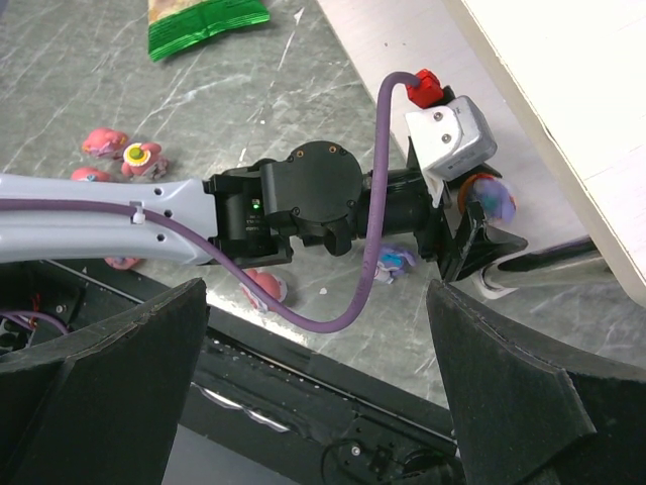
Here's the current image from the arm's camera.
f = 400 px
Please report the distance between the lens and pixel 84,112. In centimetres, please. I'd estimate 60.1 cm.
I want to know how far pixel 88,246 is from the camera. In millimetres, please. Depth: 261 mm.
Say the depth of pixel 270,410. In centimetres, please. 49.0 cm.
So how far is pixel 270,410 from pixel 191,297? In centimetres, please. Roughly 40.6 cm.
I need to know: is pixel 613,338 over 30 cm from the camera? Yes.
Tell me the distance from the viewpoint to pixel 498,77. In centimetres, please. That's 15.5 cm.
